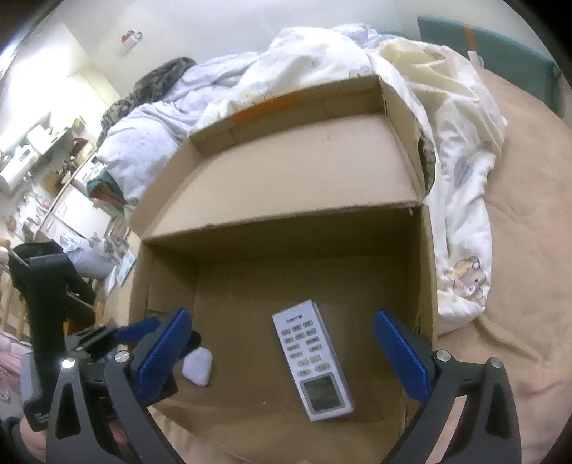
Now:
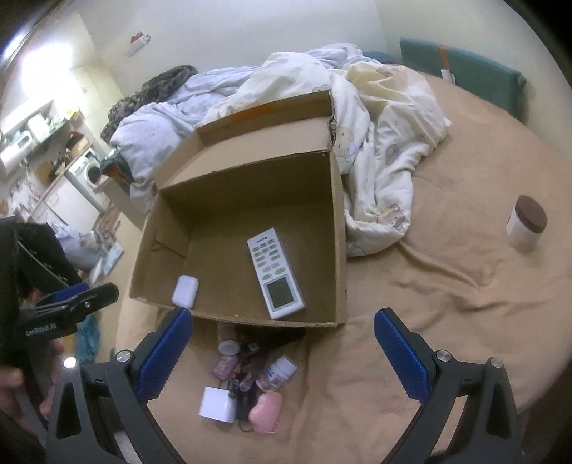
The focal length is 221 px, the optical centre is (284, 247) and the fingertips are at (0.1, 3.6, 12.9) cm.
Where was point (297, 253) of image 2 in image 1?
[345, 335]
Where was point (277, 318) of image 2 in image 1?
[318, 421]
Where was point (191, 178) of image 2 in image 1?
[187, 229]
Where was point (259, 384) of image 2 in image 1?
out of view
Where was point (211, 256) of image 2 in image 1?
[225, 322]
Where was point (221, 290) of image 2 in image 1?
[242, 372]
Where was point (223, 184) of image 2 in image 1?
[241, 232]
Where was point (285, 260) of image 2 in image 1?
[329, 352]
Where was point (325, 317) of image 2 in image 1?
[376, 414]
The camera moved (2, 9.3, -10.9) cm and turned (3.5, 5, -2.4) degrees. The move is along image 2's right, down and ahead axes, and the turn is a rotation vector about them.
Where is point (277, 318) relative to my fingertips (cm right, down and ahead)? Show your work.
Same point in image 1: (318, 421)
Lens distortion: too large to triangulate
Estimated depth ≈ 26.6 cm
Right of the camera ≈ -0.9 cm
Down from the camera ≈ 8.9 cm
From the fingertips = (right, down, depth) - fingertips = (-0.9, 8.9, 26.6) - (0.1, 3.6, 12.9) = (-1.0, 5.3, 13.7) cm
Would closing now pinch that exact spot? no
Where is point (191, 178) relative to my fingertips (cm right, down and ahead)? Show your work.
Same point in image 1: (187, 229)
Lens distortion: too large to triangulate
Estimated depth ≈ 29.3 cm
Right of the camera ≈ -13.8 cm
Down from the camera ≈ -10.2 cm
From the fingertips = (right, down, depth) - fingertips = (-13.8, -10.2, 29.3) - (0.1, 3.6, 12.9) = (-13.9, -13.8, 16.4) cm
Would closing now pinch that exact spot? no
